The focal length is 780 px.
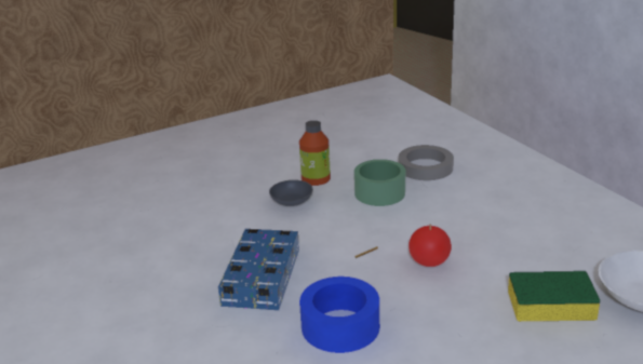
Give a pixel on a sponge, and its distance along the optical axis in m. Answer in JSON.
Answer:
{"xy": [553, 296], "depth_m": 1.096}

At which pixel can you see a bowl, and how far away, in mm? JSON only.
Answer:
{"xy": [291, 192], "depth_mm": 1456}

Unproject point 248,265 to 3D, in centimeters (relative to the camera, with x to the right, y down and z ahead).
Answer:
(-11.3, 12.8, 119.3)

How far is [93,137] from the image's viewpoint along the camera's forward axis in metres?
1.680

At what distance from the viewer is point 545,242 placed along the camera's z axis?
4.205ft

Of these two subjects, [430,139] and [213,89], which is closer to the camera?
[430,139]

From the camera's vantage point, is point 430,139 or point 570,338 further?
point 430,139

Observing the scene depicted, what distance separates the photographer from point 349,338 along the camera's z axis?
1.053 metres

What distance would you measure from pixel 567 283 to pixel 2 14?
114.1cm

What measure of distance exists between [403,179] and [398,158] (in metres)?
0.119

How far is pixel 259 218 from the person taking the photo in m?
1.387

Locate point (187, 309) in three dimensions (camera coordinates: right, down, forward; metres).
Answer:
(-0.201, 0.191, 1.163)

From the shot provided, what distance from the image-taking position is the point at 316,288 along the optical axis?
111.5 cm

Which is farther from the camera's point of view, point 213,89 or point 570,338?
point 213,89

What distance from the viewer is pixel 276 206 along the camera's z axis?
142.2 cm

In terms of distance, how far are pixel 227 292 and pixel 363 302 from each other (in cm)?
20.3

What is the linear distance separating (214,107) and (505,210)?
2.434 feet

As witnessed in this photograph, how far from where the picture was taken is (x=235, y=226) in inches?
53.84

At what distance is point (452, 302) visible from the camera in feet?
3.776
